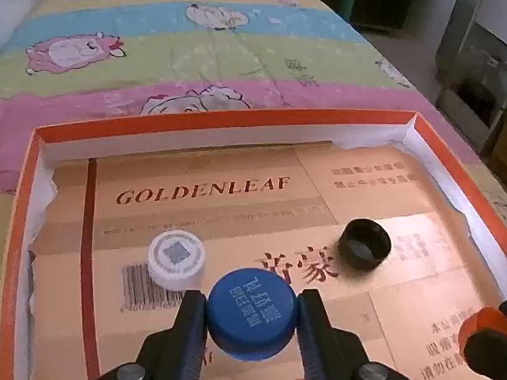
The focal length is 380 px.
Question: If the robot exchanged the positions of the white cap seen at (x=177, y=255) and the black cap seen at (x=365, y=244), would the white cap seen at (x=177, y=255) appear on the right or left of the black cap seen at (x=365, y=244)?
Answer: right

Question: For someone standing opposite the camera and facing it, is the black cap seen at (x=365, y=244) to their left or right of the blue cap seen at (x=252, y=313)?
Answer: left

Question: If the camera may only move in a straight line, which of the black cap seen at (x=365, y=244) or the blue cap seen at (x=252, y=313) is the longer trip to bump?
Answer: the black cap

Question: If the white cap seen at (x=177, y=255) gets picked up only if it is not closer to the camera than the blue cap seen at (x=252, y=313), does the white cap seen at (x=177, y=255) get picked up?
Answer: yes

